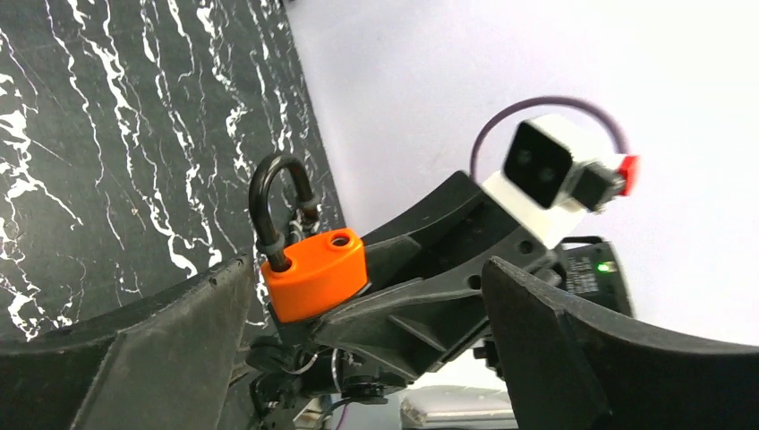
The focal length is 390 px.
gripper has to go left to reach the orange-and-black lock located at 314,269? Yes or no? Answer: yes
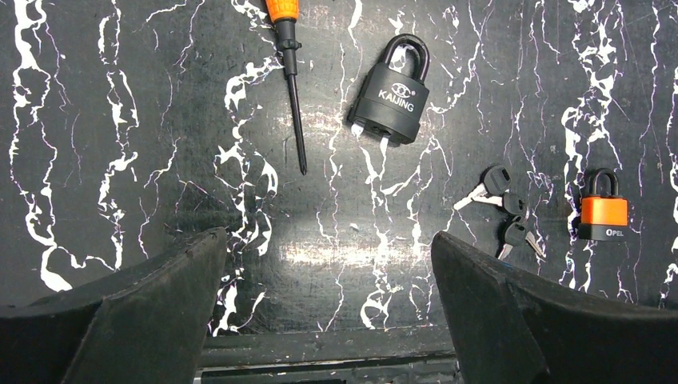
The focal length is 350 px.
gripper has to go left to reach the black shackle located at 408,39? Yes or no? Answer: no
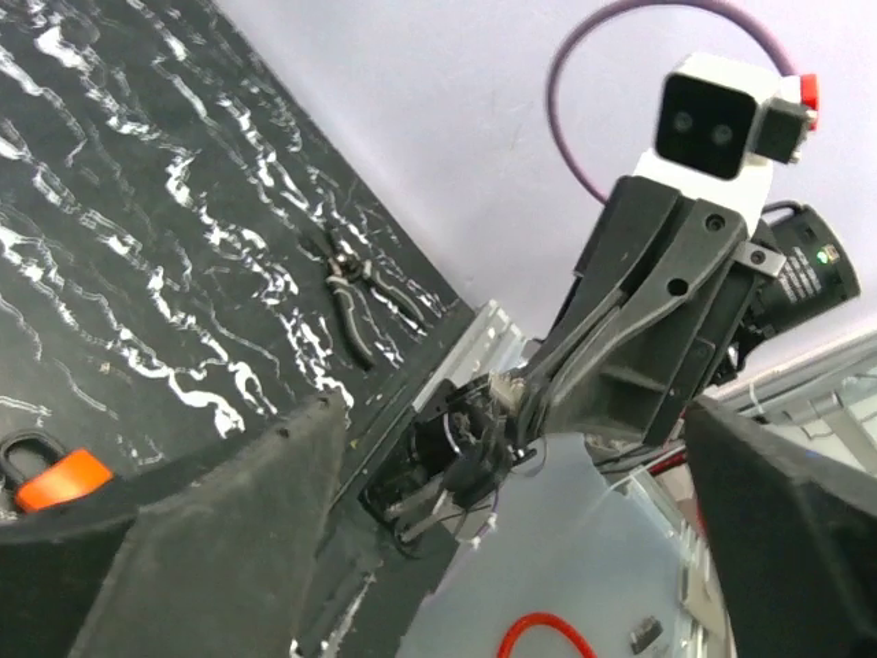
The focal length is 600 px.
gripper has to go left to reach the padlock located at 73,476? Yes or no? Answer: yes
